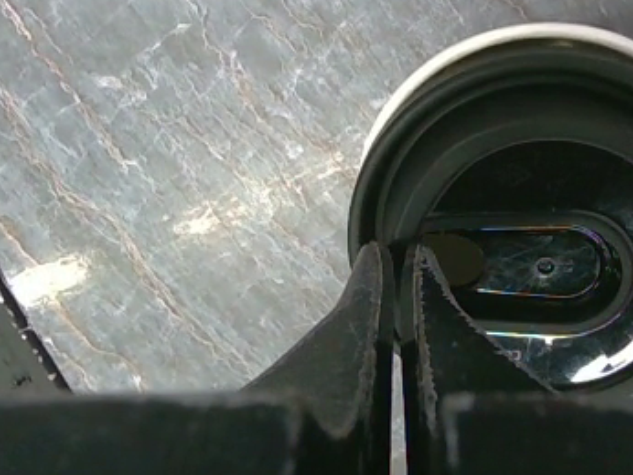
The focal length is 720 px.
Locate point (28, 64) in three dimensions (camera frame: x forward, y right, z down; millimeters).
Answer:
(274, -106, -65)

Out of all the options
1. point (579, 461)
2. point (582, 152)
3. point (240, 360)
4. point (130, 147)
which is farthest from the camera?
point (240, 360)

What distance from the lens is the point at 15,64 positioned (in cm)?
27.5

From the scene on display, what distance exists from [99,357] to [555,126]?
24.4cm

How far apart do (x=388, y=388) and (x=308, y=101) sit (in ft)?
0.621

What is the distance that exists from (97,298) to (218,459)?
11.42 inches

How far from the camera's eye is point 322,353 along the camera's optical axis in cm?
9.3

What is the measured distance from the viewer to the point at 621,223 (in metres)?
0.140

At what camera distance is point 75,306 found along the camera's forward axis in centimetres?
31.6

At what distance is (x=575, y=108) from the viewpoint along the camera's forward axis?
0.137 m

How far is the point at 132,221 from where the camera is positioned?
0.963 ft

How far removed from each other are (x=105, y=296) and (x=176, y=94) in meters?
0.095

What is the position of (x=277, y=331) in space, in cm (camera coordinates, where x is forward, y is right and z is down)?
(30.2, -1.5, 3.8)

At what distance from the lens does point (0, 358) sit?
0.332m

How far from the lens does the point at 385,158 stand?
6.24 inches

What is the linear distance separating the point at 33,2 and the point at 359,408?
0.787 ft

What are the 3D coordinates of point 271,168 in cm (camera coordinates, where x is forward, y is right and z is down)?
(27.2, -1.6, -2.6)

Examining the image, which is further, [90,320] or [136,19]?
[90,320]

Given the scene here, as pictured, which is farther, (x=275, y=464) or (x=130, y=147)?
(x=130, y=147)

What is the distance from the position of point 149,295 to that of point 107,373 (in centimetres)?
4.6

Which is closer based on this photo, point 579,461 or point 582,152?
point 579,461

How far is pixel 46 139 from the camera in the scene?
11.25 inches

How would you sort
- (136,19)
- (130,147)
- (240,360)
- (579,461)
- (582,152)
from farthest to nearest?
(240,360) → (130,147) → (136,19) → (582,152) → (579,461)
